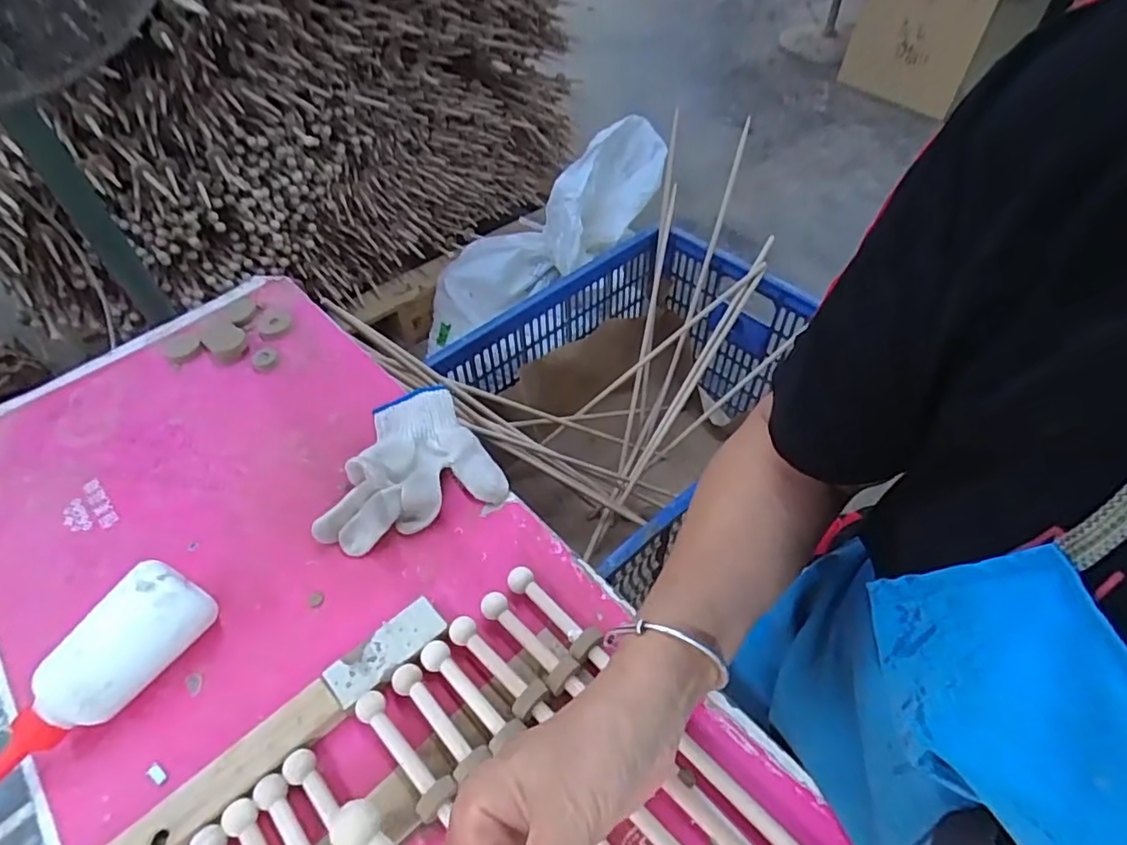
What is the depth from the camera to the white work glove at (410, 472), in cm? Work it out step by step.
Edge pixels: (312, 535), (500, 467)
Physical size across the view ≈ 16.6 cm
Size in the image = √((500 - 312)² + (535 - 467)²) = 200 px
Focal length ≈ 590 px
Distance = focal length × physical size / size in the image = 590 × 16.6 / 200 = 49.0 cm
